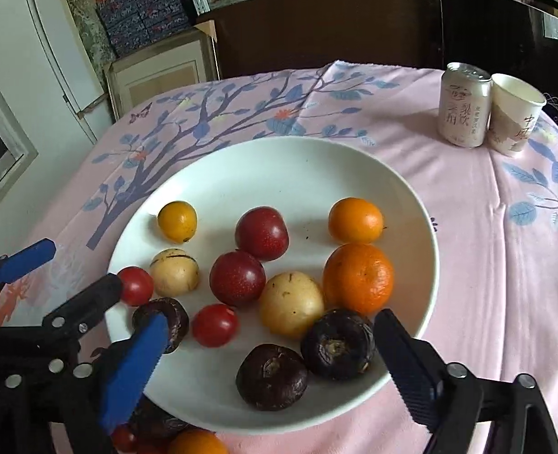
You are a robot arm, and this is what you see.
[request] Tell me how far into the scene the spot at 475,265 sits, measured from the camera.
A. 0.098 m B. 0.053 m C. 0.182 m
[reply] C.
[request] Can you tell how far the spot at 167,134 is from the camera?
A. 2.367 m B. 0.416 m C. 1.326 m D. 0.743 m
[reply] B.
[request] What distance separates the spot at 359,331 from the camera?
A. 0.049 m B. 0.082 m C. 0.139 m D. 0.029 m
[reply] C.
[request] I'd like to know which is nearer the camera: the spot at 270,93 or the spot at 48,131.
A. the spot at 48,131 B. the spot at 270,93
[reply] B.
